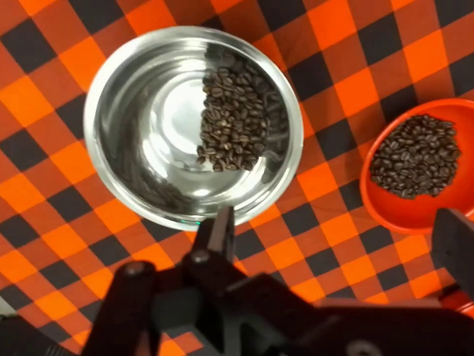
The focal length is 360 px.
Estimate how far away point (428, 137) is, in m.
0.415
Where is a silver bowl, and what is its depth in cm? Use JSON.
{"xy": [146, 97], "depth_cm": 37.9}
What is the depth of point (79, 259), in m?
0.485
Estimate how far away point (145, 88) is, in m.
0.365
